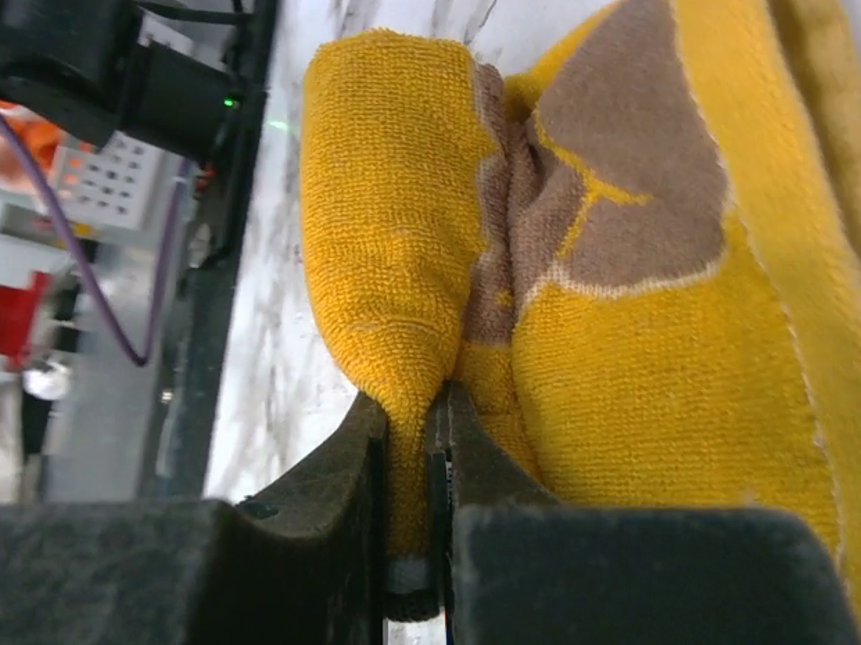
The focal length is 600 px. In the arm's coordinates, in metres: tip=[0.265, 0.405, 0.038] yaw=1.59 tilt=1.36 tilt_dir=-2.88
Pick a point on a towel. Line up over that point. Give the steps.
Towel: pixel (603, 243)
Spot straight below the gripper: (419, 390)
Error right in the picture ≈ 0.049 m
Error up in the picture ≈ 0.024 m
Picture right, in the arm's axes = (cos(yaw), sin(yaw)) = (cos(1.59), sin(1.59)) = (-0.019, 1.000)
Picture up, in the arm's axes = (-sin(yaw), cos(yaw)) = (-1.000, -0.019)
Move = error right × picture right + error up × picture up = 0.049 × (-0.019, 1.000) + 0.024 × (-1.000, -0.019) = (-0.025, 0.049) m
New position = tip + move = (0.265, 0.405) + (-0.025, 0.049) = (0.240, 0.454) m
Length of the move = √((-0.025)² + 0.049²) = 0.055 m
Lined up before moving (within 0.02 m)? 0.055 ≥ 0.02, so no
